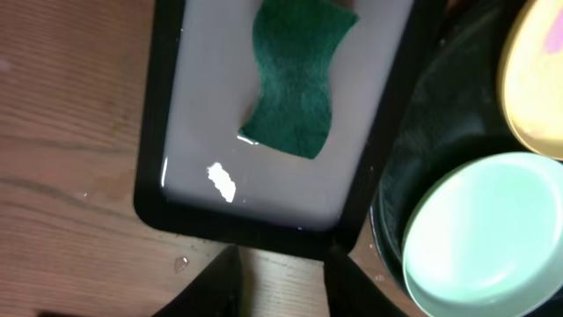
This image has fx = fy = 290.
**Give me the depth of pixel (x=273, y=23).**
0.197 m

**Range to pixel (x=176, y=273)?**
0.292 m

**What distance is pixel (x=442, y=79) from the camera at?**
0.241 m

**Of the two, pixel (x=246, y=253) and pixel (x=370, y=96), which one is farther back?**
pixel (x=246, y=253)

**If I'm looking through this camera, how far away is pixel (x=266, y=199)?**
0.269 m

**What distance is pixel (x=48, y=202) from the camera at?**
0.263 m

